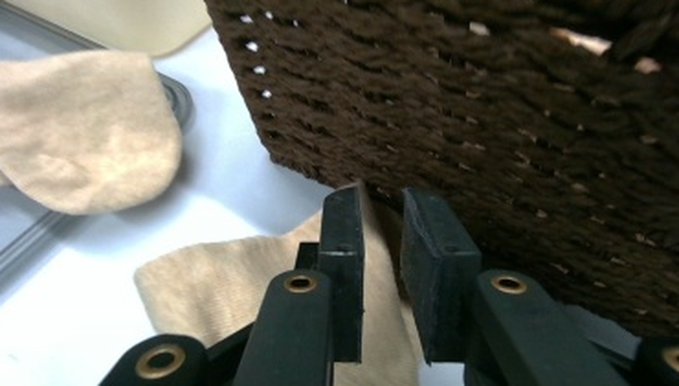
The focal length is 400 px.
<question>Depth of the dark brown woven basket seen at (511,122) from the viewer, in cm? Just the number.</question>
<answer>9.8</answer>
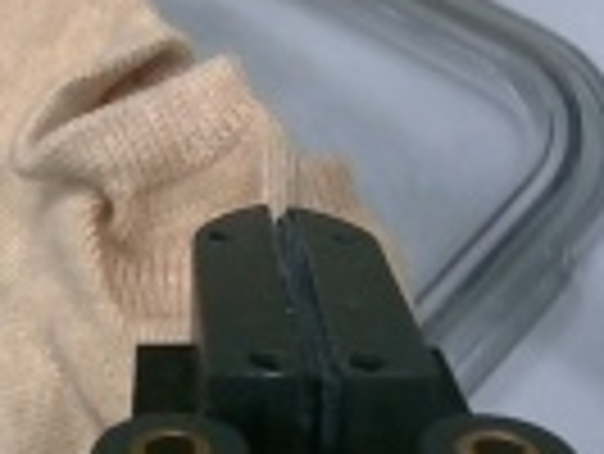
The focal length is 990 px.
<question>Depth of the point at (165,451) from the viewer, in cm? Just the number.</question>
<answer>7.3</answer>
